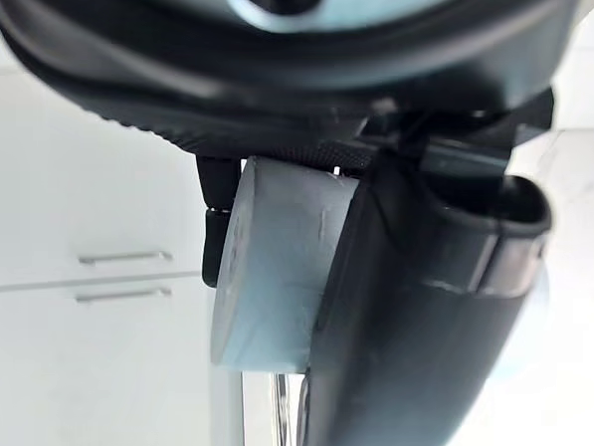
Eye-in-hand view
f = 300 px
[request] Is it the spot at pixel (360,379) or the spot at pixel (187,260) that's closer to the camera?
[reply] spot at pixel (360,379)
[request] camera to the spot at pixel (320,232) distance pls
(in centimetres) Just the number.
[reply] 8.9
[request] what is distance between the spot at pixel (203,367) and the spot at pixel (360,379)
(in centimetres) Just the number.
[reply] 57.9
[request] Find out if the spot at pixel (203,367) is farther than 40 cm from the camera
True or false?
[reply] True.
